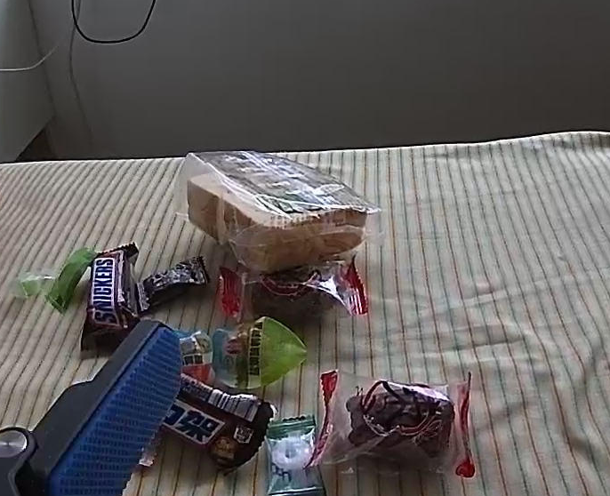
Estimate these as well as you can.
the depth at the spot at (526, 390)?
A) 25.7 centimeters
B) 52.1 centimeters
A
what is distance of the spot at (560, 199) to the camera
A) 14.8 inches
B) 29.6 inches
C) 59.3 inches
A
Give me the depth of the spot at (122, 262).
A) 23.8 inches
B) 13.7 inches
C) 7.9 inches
B
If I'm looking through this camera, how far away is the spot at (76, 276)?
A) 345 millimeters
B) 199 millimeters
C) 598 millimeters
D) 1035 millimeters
A
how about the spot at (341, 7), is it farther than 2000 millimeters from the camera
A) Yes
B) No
B
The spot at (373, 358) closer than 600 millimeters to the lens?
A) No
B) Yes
B
